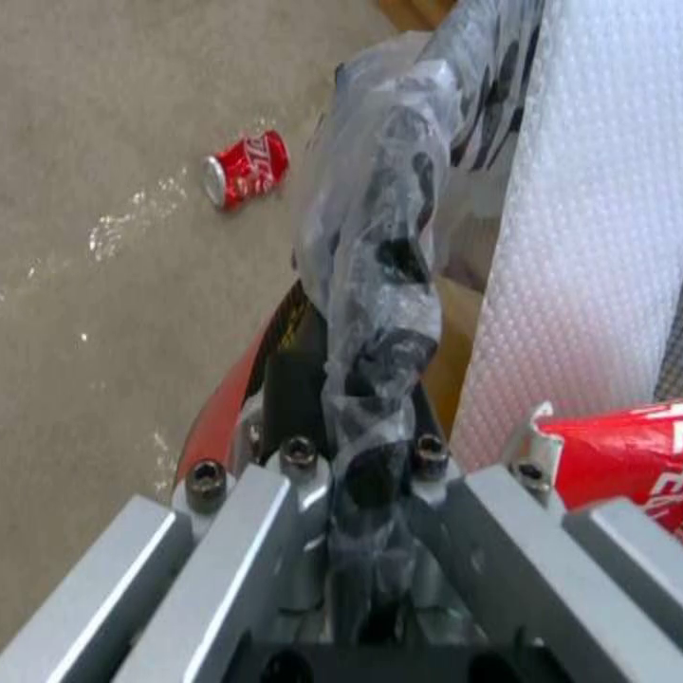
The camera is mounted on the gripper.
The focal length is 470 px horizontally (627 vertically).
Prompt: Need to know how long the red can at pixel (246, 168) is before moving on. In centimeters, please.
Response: Judging from the image, the red can at pixel (246, 168) is about 12.6cm long.

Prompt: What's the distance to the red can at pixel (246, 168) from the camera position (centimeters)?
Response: In this image, the depth of the red can at pixel (246, 168) is roughly 65.3cm.

